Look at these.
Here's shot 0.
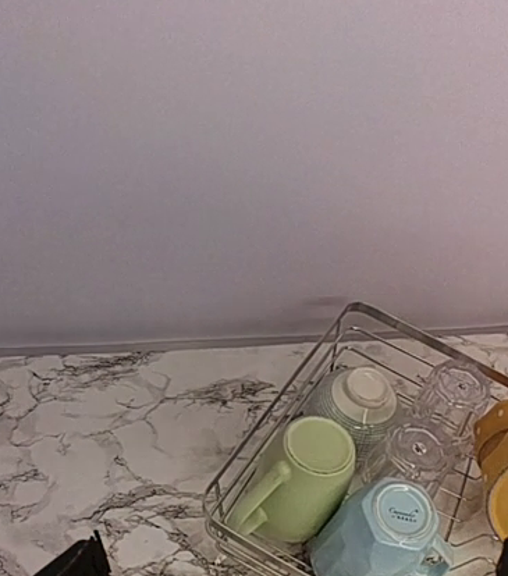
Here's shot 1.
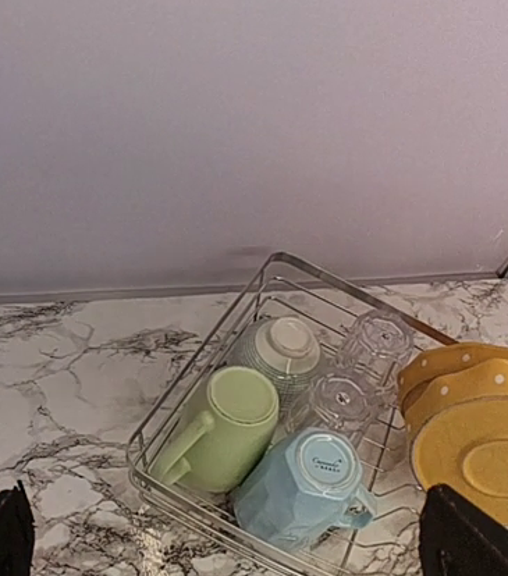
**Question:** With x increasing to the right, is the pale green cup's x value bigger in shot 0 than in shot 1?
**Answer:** yes

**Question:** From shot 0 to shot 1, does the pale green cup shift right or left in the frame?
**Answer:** left

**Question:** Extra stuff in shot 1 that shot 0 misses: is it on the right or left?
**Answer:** right

